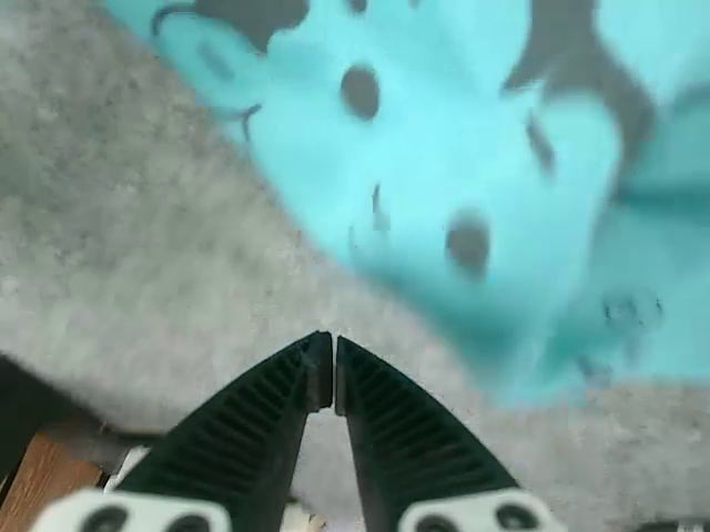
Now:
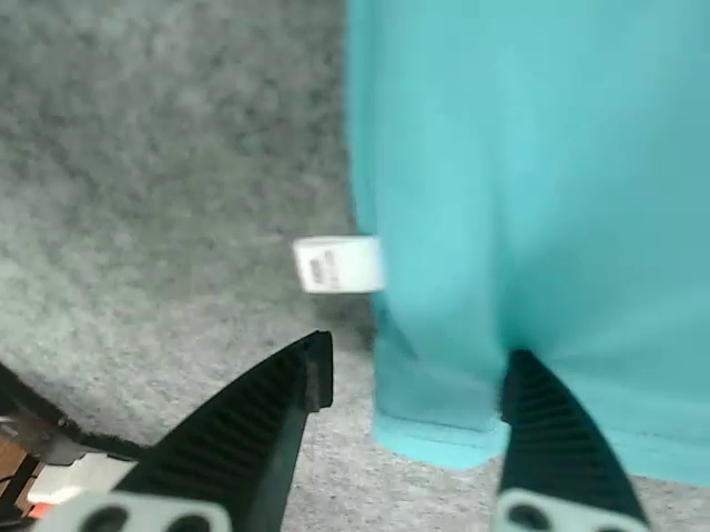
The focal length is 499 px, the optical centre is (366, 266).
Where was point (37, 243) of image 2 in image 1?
[21, 252]
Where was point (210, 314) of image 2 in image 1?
[132, 270]
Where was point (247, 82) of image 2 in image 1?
[68, 94]
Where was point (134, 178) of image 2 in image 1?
[48, 179]
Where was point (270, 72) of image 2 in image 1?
[74, 83]
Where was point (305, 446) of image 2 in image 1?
hidden
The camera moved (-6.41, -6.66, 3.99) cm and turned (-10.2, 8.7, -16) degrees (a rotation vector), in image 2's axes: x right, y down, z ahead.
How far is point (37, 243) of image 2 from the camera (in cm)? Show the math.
In image 1: (21, 252)
Lens distortion: small
Without the rotation = (21, 252) rotated by (10.2, -8.7, 16) degrees = (-88, 30)
Parallax in y = 30 - 243 = -213 px
Pixels from centre = 30 - 266 = -236 px
Depth = (focal length * move down - pixels from centre * move ahead) / parallax = (499 * (-6.66) - (-236) * 3.99) / (-213) = (-3323.34 - (-941.64)) / (-213) = -2381.7 / (-213) = 11.2 cm
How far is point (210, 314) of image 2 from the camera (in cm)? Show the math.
In image 1: (132, 270)
Lens distortion: small
Without the rotation = (132, 270) rotated by (10.2, -8.7, 16) degrees = (47, 93)
Parallax in y = 93 - 314 = -221 px
Pixels from centre = 93 - 266 = -173 px
Depth = (focal length * move down - pixels from centre * move ahead) / parallax = (499 * (-6.66) - (-173) * 3.99) / (-221) = (-3323.34 - (-690.27)) / (-221) = -2633.07 / (-221) = 11.9 cm
